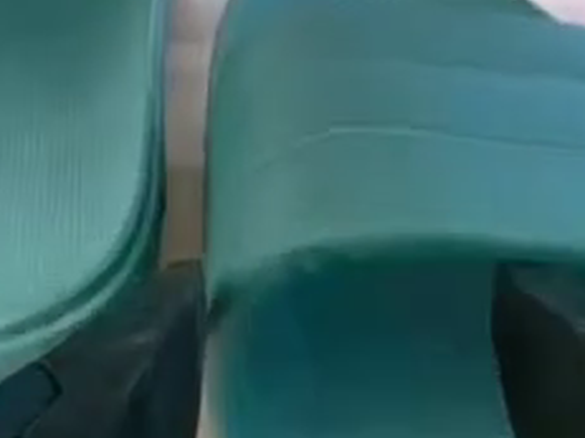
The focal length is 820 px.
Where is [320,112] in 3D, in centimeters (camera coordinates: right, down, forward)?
(0.5, -1.8, 13.7)

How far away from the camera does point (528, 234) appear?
117mm

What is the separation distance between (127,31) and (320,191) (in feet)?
0.298

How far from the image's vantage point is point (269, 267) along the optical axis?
11.7 cm

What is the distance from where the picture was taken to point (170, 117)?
0.209 metres

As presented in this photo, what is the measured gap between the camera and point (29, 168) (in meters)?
0.166

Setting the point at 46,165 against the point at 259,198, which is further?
the point at 46,165

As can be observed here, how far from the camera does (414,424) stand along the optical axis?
0.532 ft

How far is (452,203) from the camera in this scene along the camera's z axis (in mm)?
120

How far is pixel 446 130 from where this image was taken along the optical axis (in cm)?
13.3

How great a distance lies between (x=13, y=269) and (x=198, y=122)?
0.072 m

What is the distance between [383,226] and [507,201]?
0.064ft

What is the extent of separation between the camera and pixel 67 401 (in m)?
0.070

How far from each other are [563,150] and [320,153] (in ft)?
0.127

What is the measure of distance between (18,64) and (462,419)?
124 millimetres

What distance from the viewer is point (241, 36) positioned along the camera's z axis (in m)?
0.162

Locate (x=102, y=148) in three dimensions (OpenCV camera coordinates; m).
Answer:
(-0.040, -0.015, 0.169)

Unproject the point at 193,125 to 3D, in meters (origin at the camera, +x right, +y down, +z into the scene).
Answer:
(-0.025, -0.024, 0.208)
